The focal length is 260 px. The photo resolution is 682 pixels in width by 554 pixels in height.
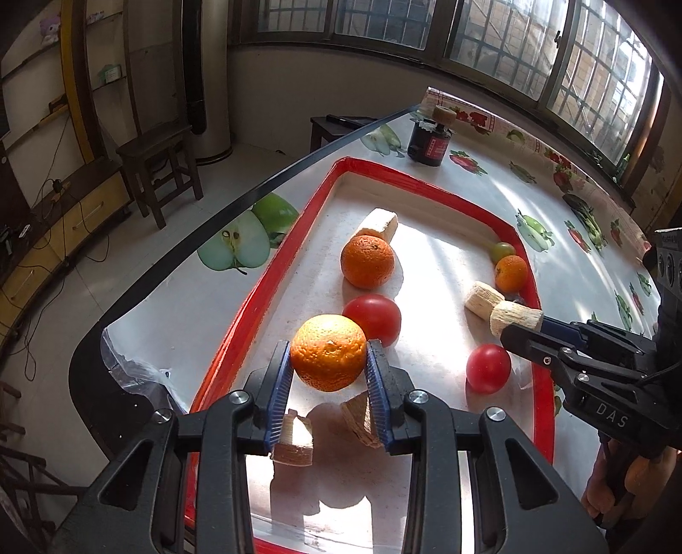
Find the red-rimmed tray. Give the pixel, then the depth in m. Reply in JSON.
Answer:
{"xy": [273, 273], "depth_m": 0.147}

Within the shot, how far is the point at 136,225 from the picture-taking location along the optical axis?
1.207 meters

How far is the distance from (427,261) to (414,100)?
52.52 inches

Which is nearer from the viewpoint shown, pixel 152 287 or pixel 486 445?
pixel 486 445

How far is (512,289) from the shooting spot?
19.1 centimetres

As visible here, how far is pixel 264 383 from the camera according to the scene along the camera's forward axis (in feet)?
0.286

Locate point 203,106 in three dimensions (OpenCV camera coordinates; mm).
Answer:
(-801, -1111, 1280)

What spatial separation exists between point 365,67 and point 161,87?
1301mm

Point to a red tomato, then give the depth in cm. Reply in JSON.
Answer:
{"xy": [373, 318], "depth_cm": 13.9}

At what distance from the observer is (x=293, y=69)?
48.57 inches

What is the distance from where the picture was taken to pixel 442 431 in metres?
0.060

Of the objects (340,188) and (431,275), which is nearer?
(431,275)

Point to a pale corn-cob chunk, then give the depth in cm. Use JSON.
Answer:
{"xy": [377, 224], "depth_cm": 18.4}

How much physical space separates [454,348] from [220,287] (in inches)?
6.52

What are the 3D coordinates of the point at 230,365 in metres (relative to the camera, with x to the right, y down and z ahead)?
(-0.047, 0.041, 0.116)

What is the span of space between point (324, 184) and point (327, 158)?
0.267 feet

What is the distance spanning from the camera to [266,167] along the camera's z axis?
164.8cm

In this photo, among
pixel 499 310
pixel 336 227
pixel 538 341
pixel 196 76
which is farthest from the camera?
pixel 196 76

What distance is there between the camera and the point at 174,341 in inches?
5.41

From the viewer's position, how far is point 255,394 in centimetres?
8.2
